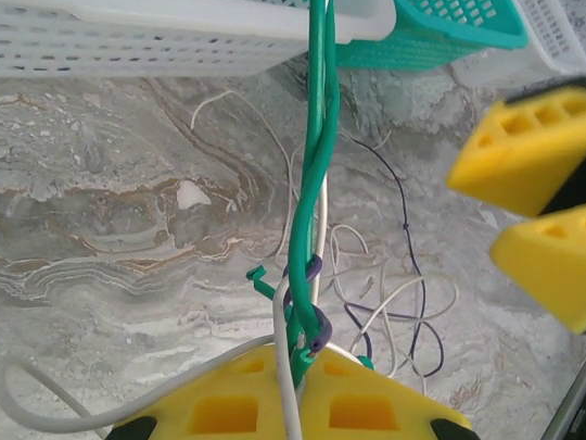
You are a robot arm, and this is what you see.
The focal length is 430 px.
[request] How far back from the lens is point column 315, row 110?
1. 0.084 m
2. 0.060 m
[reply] 1.
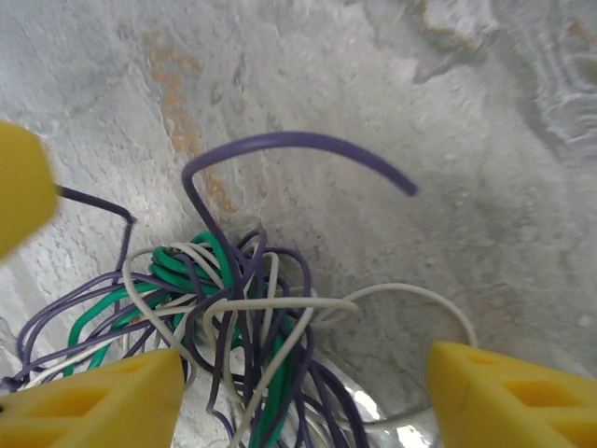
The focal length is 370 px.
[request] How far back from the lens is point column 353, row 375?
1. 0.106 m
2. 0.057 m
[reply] 1.
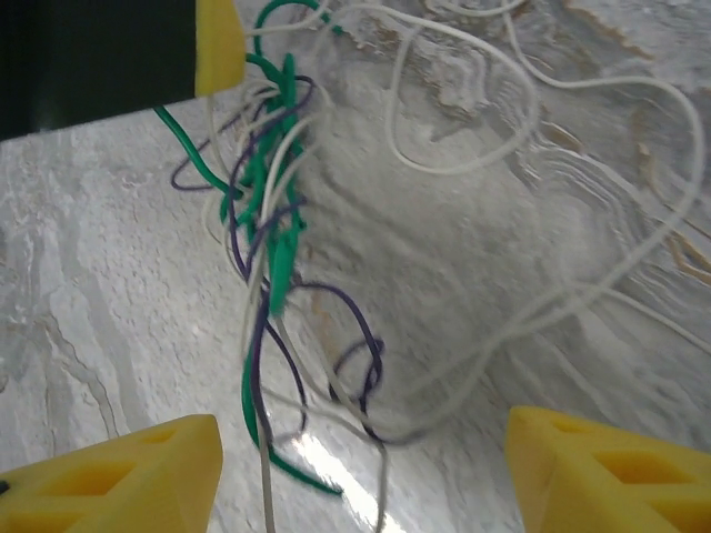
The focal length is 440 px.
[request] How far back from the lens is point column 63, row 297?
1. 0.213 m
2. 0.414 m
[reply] 1.
